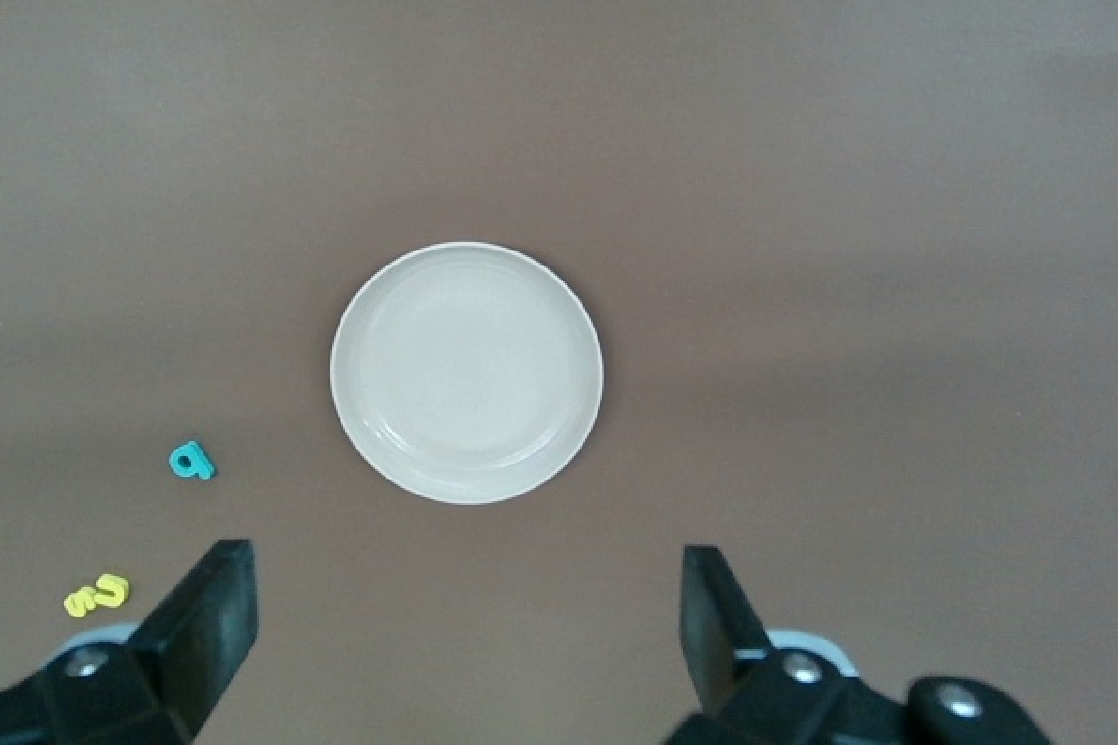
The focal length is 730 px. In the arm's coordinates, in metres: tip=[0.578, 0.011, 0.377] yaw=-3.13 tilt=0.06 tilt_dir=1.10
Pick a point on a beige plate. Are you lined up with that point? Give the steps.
Beige plate: pixel (469, 372)
Going straight down, the gripper lands at: (518, 291)
Error right in the picture ≈ -0.037 m
Error up in the picture ≈ -0.063 m
Picture right, in the arm's axes = (cos(yaw), sin(yaw)) = (cos(-3.13), sin(-3.13)) = (-1.000, -0.012)
Picture up, in the arm's axes = (-sin(yaw), cos(yaw)) = (0.012, -1.000)
Move = error right × picture right + error up × picture up = -0.037 × (-1.000, -0.012) + (-0.063) × (0.012, -1.000) = (0.036, 0.063) m
New position = tip + move = (0.578, 0.011) + (0.036, 0.063) = (0.614, 0.074) m
Distance to move = √(0.036² + 0.063²) = 0.073 m
Lined up (within 0.02 m)? 0.073 ≥ 0.02, so no
